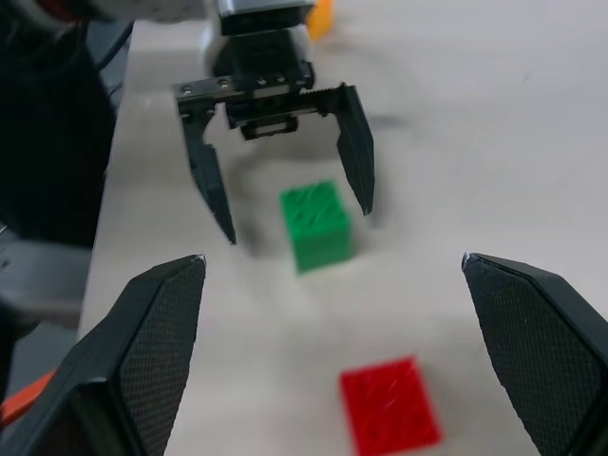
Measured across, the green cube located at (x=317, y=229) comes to 3.1 centimeters.
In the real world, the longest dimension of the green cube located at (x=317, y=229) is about 4.4 centimeters.
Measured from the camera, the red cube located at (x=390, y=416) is 13.6 centimeters away.
